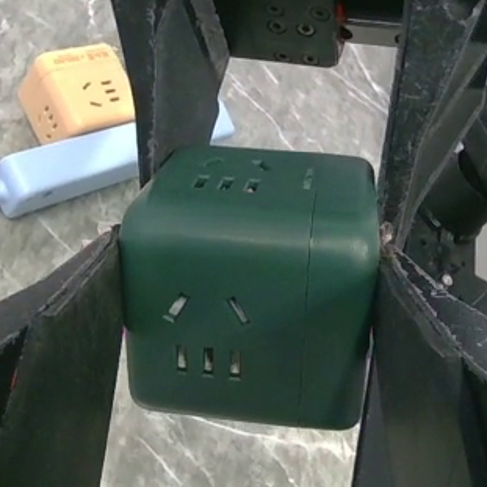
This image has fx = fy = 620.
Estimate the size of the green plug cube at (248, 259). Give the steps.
Actual span: about 6.8 cm
Edge pixels: (235, 418), (257, 151)
Span in the image = sqrt((257 - 235)^2 + (418 - 151)^2) = 268 px
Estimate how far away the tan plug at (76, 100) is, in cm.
41.6
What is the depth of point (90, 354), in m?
0.106
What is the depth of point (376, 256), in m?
0.131
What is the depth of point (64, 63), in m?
0.389
